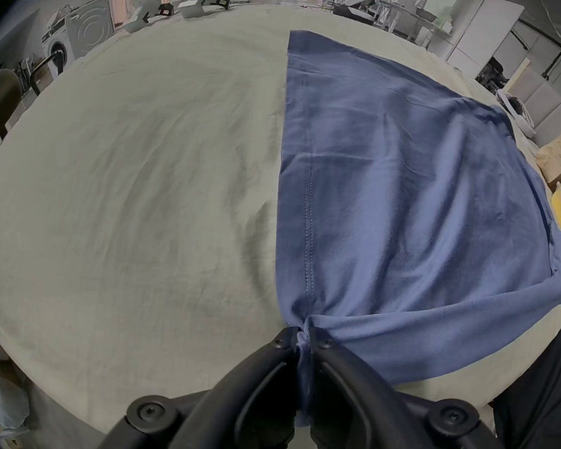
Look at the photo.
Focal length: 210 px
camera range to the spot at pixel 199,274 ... 10.8 cm.
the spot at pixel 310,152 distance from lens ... 15.1 cm.
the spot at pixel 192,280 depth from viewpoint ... 10.6 cm.
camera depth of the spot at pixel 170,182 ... 12.9 cm.
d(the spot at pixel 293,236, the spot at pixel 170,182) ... 9.0 cm.
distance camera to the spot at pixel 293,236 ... 12.9 cm.
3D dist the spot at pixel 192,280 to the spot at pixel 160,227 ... 3.9 cm.
